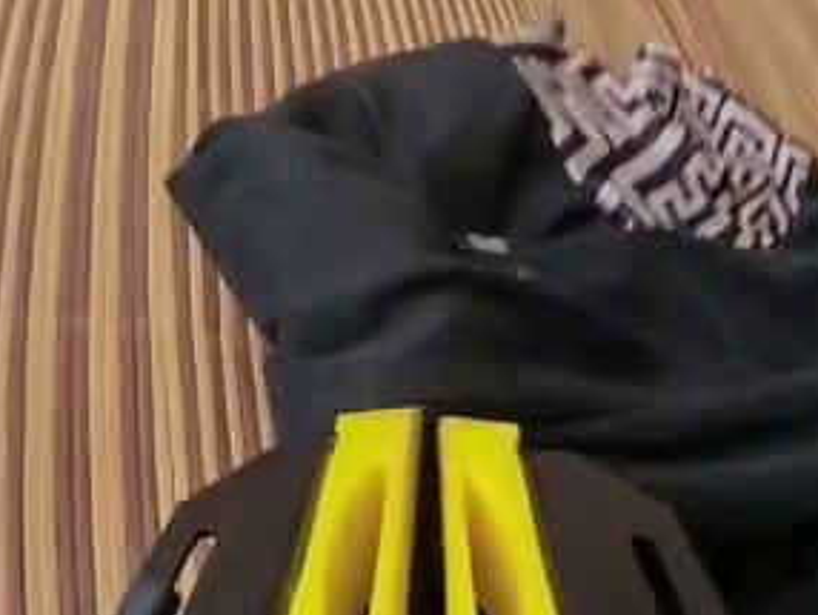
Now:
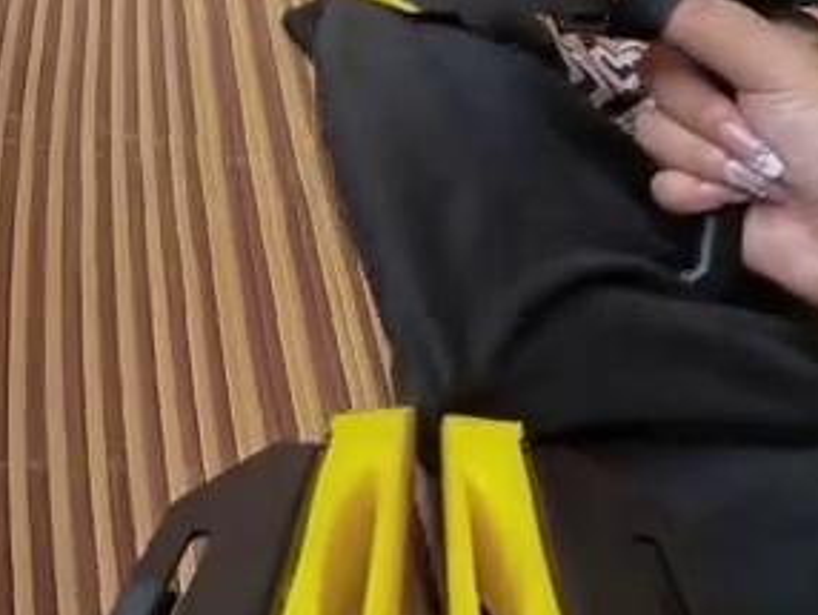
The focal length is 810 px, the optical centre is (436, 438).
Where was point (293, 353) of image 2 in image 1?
[129, 553]
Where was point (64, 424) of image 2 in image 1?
out of view
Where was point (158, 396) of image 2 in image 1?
out of view
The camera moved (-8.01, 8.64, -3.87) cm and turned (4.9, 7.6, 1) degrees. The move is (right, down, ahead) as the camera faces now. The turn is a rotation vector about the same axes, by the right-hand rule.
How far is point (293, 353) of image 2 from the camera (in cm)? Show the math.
Match in image 1: (129, 553)
Lens distortion: too large to triangulate
Depth by eye ≈ 26.4 cm
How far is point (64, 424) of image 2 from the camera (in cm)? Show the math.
Match in image 1: out of view, so can't triangulate
Depth by eye ≈ 20.7 cm
